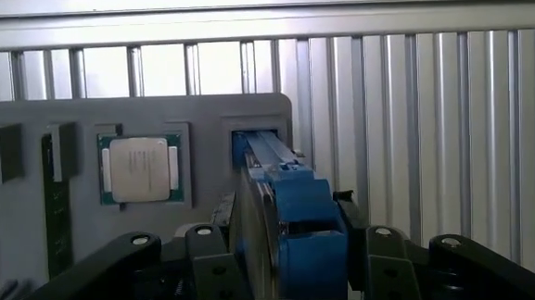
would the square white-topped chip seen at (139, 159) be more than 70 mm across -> no
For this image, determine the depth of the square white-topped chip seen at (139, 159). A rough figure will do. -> I'd estimate 24 cm.
